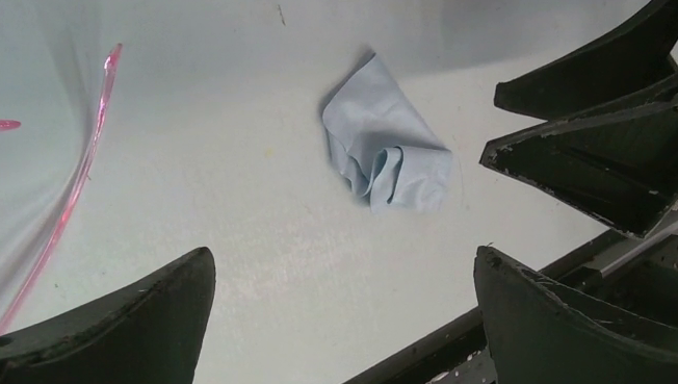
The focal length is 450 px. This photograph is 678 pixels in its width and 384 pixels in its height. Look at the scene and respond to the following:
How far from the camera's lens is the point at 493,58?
33.4 cm

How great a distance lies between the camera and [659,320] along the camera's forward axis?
1.483 feet

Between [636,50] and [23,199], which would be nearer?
[23,199]

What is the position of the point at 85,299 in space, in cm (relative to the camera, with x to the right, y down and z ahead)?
(-12.1, 5.1, 21.4)

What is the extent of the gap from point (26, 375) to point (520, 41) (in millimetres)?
369

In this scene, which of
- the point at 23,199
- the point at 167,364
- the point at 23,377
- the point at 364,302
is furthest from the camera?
the point at 364,302

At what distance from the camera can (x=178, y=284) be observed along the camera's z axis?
0.381 ft

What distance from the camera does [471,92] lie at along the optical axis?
1.073 ft

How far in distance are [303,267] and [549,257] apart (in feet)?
0.85

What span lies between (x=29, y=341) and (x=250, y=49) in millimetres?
192

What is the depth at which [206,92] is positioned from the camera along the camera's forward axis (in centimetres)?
22.9

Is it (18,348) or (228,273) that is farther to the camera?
(228,273)

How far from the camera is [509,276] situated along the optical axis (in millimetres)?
117

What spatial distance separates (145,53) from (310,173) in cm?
10.7

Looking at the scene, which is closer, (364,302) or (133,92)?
(133,92)

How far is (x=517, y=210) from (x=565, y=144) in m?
0.18

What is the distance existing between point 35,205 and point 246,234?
0.10m

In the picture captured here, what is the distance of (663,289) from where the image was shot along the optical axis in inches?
17.98

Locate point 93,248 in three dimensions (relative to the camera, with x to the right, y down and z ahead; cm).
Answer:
(-11.6, 2.7, 21.2)

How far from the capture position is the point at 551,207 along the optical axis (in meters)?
0.40

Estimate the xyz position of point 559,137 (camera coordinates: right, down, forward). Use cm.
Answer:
(10.1, -2.5, 20.3)

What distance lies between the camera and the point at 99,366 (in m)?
0.08

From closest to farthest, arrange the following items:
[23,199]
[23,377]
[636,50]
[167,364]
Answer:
[23,377] → [167,364] → [23,199] → [636,50]
